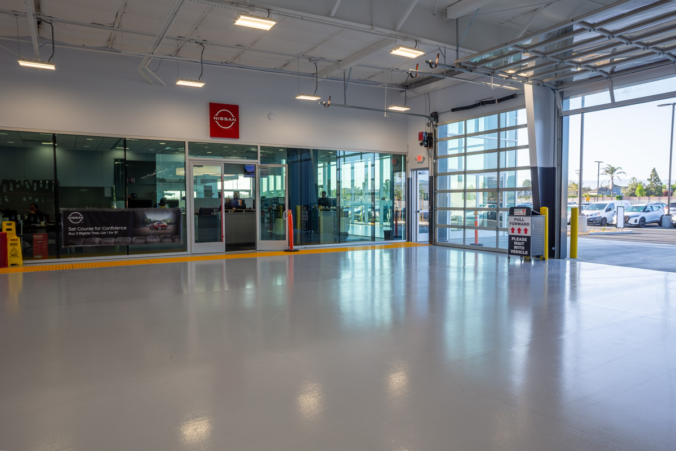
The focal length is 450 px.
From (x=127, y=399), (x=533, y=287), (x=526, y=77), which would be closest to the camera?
(x=127, y=399)

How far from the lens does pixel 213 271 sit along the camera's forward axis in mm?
8570

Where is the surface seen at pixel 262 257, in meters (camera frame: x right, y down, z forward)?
(-1.80, 0.76, 10.73)

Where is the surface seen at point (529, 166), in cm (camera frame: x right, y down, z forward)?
(458, -141, 1069)

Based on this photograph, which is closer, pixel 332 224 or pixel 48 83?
pixel 48 83

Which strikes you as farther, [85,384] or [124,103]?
[124,103]

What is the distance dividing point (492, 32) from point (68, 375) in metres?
9.40

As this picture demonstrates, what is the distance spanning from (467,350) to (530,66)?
6.82 metres

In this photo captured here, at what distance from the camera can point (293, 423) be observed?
270cm

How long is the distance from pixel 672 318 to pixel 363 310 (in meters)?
3.56

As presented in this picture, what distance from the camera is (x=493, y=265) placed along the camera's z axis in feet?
30.3

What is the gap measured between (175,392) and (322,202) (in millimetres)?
9983

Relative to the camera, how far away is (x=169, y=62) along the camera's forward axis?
34.6 ft

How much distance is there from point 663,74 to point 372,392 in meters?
8.97

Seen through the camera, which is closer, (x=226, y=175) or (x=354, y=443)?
(x=354, y=443)

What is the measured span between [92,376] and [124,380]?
0.29 m

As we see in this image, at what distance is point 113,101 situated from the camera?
9.95m

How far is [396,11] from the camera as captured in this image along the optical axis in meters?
8.05

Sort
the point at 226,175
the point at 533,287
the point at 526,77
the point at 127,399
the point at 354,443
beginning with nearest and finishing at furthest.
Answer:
the point at 354,443 → the point at 127,399 → the point at 533,287 → the point at 526,77 → the point at 226,175

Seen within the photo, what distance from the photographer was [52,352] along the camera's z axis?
3.99 meters

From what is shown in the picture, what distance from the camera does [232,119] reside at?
11.2 metres

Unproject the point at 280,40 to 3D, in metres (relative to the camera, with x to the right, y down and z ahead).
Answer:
(-1.20, -3.90, 9.42)

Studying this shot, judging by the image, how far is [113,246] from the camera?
1024cm
